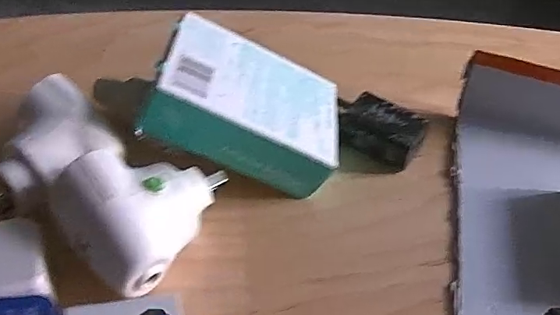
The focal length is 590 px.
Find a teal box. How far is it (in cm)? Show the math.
Pixel: (245, 111)
Opposite edges: (157, 70), (339, 149)
Span in pixels = √((339 − 157)² + (149 − 70)²) = 198 px
Physical span ≈ 9.6 cm
Depth = focal length × physical span ÷ span in pixels = 590 × 9.6 ÷ 198 = 28.6 cm
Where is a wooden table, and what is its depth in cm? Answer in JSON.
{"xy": [314, 274], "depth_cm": 26.9}
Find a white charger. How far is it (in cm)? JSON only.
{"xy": [1, 263], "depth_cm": 21.5}
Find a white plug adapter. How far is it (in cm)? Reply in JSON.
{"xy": [103, 196], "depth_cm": 22.0}
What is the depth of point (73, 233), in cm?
22.5
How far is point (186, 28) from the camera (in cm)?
27.7
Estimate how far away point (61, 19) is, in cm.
38.3
